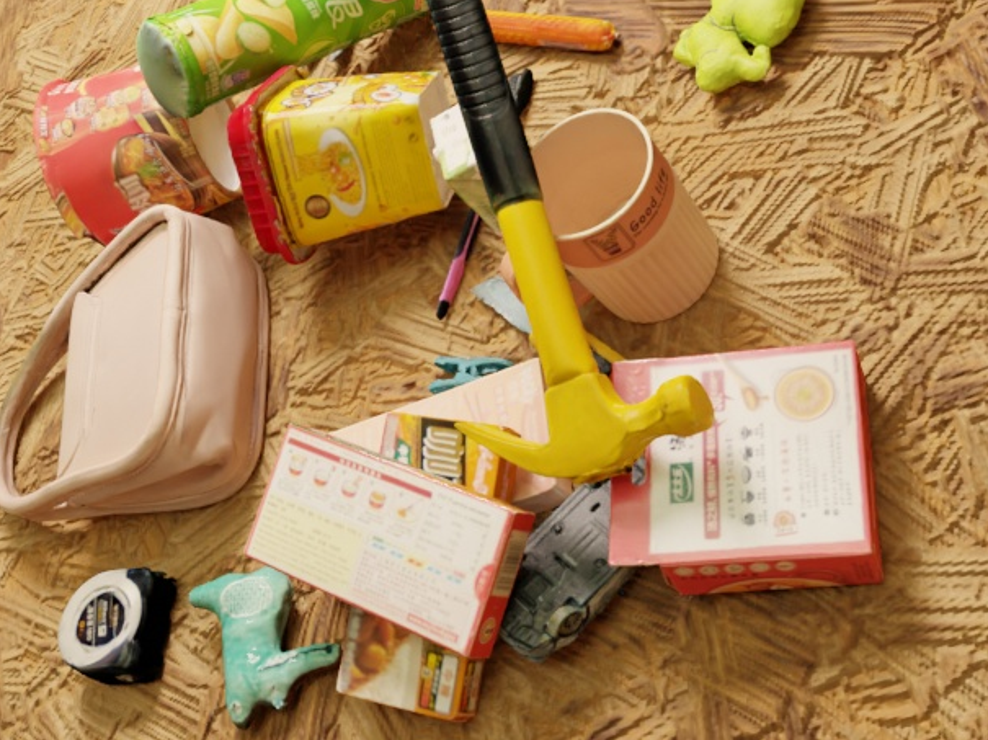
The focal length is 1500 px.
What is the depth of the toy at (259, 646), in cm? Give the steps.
Edges: (223, 575), (281, 708)
Actual span ≈ 8.3 cm
Apparent span = √((281 − 223)² + (708 − 575)²) = 145 px
Distance = focal length × actual span ÷ apparent span = 1500 × 8.3 ÷ 145 = 85.9 cm
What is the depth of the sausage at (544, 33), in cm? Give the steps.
Edges: (491, 26), (617, 37)
Actual span ≈ 8.8 cm
Apparent span = √((617 − 491)² + (37 − 26)²) = 126 px
Distance = focal length × actual span ÷ apparent span = 1500 × 8.8 ÷ 126 = 104.8 cm
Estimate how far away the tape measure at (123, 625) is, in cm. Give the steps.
Edges: (59, 625), (170, 625)
Actual span ≈ 6.8 cm
Apparent span = 170 − 59 = 111 px
Distance = focal length × actual span ÷ apparent span = 1500 × 6.8 ÷ 111 = 91.9 cm
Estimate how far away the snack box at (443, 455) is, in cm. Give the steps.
Edges: (451, 423), (400, 710)
Actual span ≈ 15.8 cm
Apparent span = √((451 − 400)² + (710 − 423)²) = 291 px
Distance = focal length × actual span ÷ apparent span = 1500 × 15.8 ÷ 291 = 81.4 cm
